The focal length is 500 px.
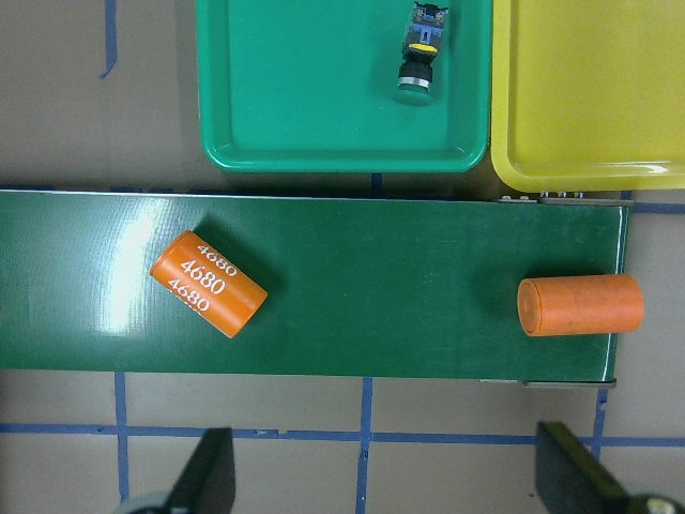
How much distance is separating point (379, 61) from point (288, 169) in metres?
0.13

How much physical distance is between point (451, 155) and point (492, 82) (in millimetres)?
69

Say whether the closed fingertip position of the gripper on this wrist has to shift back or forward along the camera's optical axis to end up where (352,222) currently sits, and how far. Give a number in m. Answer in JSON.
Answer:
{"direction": "forward", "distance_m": 0.243}

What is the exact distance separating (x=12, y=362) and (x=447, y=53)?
1.512ft

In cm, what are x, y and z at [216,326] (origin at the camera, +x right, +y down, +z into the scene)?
(-10.2, 5.5, 39.6)

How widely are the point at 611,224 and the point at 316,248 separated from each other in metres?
0.24

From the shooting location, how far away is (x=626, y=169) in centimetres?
45.2

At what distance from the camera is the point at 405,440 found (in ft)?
1.65

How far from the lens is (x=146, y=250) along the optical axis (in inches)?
16.02

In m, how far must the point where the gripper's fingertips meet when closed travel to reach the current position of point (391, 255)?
0.26

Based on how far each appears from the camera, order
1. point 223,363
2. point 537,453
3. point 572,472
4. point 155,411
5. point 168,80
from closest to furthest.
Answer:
point 572,472 → point 537,453 → point 223,363 → point 168,80 → point 155,411

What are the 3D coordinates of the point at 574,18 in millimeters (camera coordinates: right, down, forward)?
(205, -213, 442)

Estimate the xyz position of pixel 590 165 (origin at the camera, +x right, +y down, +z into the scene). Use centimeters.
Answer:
(22.7, -8.5, 46.1)

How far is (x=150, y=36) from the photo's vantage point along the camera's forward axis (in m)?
0.44

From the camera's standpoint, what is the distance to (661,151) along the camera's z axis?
461mm

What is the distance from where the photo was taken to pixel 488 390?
1.627ft

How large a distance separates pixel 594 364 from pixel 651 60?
0.913ft

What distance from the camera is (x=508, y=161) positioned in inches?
17.08

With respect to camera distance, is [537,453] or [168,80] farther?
[168,80]

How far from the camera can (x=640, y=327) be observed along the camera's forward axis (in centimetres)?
48.9

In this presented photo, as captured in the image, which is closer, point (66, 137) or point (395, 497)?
point (66, 137)

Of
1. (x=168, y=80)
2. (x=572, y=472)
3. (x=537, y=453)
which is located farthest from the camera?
(x=168, y=80)

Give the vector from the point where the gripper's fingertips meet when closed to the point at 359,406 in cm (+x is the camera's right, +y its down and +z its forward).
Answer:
(0.3, 9.1, 33.7)

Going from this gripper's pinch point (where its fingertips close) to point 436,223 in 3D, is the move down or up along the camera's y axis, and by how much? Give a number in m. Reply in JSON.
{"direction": "up", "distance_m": 0.085}

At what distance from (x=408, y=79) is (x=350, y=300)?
19.2cm

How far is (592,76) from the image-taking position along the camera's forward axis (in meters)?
0.45

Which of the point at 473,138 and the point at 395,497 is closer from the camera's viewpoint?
the point at 473,138
